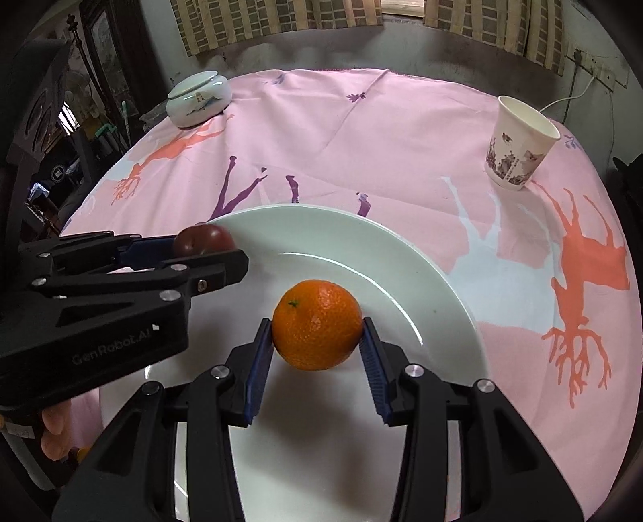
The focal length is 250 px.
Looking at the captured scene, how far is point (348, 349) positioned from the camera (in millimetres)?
101

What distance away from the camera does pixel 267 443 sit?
11.6cm

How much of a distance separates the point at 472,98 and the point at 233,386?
48.0 centimetres

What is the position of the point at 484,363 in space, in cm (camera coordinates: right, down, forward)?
(8.4, 5.2, 9.8)

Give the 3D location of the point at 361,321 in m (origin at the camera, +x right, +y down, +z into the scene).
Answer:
(0.019, 0.026, 0.107)

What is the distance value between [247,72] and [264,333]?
4.135ft

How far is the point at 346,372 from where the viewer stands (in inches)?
5.26

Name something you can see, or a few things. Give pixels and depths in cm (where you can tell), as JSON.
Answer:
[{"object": "white plate", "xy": [402, 273], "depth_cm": 14.2}, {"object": "orange", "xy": [316, 325], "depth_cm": 9.7}, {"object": "paper cup", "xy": [519, 149]}]

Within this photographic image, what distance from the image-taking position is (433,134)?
248 mm

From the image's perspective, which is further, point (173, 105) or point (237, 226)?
point (173, 105)

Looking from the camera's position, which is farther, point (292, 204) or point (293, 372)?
point (292, 204)

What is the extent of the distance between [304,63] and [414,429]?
113.9 cm

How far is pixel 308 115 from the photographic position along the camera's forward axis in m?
0.305

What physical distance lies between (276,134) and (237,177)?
95 millimetres

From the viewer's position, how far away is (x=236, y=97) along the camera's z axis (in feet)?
1.342

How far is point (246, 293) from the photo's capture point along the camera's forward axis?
6.63 inches

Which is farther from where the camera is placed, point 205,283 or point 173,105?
point 173,105

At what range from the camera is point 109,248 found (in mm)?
103
